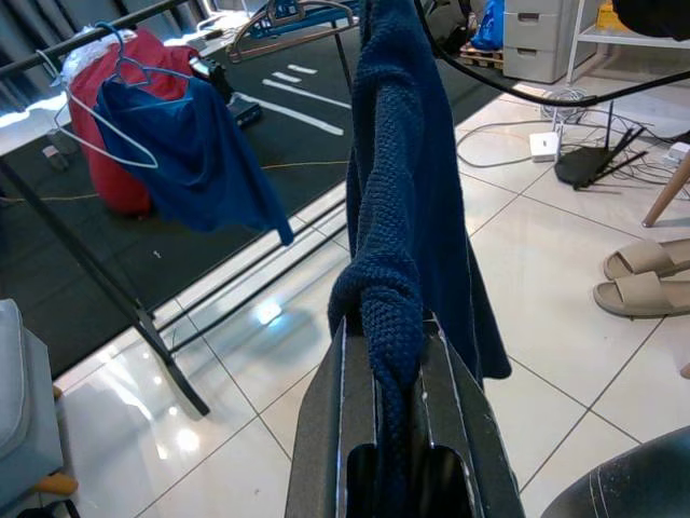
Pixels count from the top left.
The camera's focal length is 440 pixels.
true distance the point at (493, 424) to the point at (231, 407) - 1192mm
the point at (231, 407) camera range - 1151mm
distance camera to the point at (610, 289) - 1108mm
